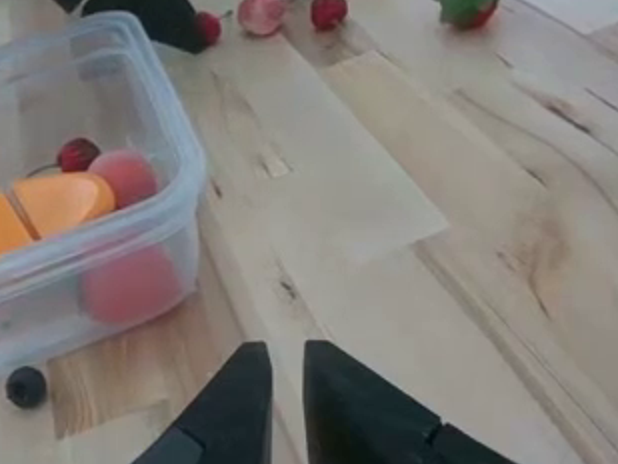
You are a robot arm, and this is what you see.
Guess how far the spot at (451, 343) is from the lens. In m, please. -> 0.237 m
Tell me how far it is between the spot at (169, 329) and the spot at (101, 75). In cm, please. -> 14.9 cm
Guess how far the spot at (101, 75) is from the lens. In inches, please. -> 12.9 in
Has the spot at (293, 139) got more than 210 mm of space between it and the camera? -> yes
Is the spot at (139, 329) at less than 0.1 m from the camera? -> no
